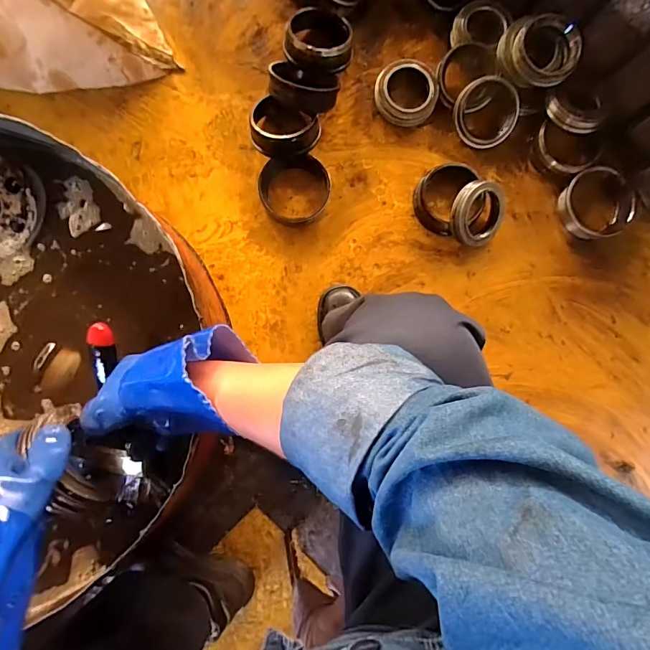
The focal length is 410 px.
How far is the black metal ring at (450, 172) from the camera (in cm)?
73.5
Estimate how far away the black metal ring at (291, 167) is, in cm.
75.0
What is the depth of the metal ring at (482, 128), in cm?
73.6
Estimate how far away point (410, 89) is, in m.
0.732
